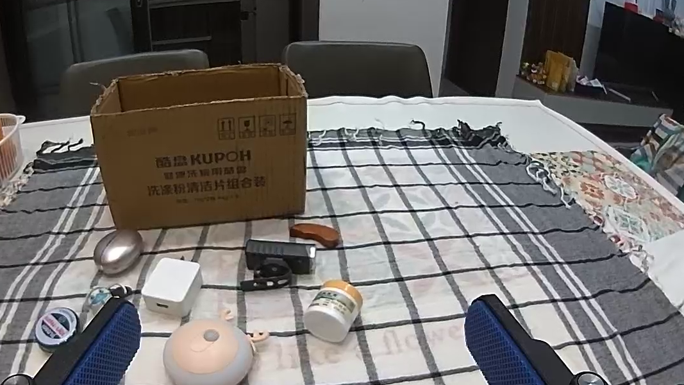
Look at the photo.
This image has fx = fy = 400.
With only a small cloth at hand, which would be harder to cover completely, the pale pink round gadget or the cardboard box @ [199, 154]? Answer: the cardboard box
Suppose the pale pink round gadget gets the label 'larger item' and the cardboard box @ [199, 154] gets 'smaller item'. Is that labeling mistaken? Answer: yes
